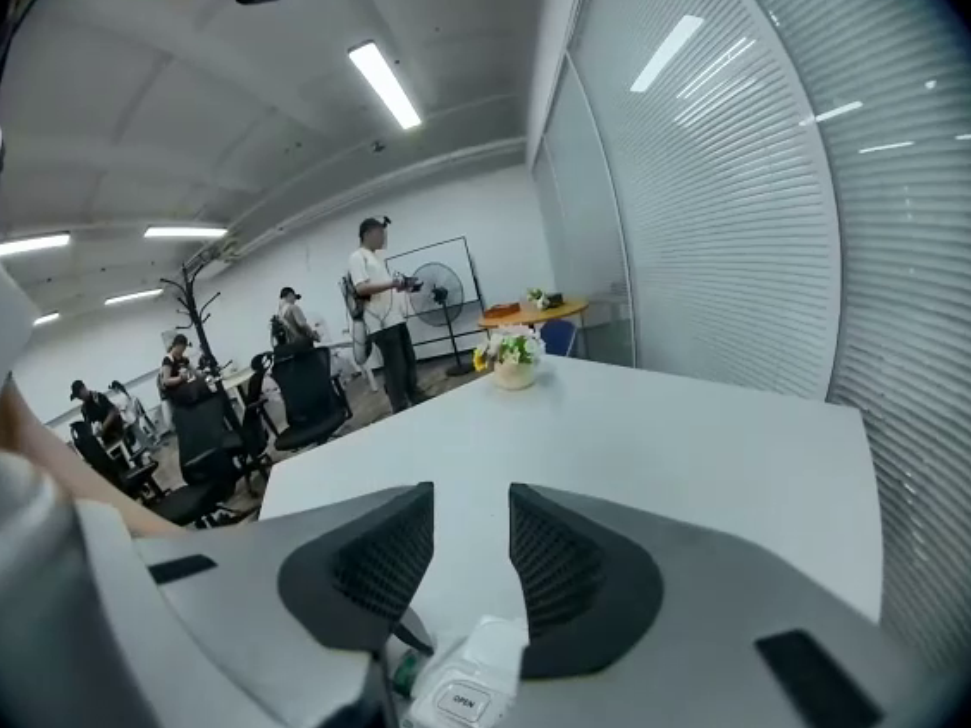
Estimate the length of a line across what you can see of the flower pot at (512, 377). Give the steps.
True span ~ 12.6 cm
Opposite edges: (491, 376), (534, 376)
Span in the image = 534 - 491 = 43 px
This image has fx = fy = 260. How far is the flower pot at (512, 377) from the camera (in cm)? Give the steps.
Depth = focal length * true span / span in the image = 260 * 12.6 / 43 = 76.2 cm
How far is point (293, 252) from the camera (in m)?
4.148
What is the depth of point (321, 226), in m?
3.945
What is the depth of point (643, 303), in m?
1.251
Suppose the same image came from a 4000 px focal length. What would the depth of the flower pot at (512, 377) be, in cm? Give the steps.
Depth = focal length * true span / span in the image = 4000 * 12.6 / 43 = 1172.1 cm
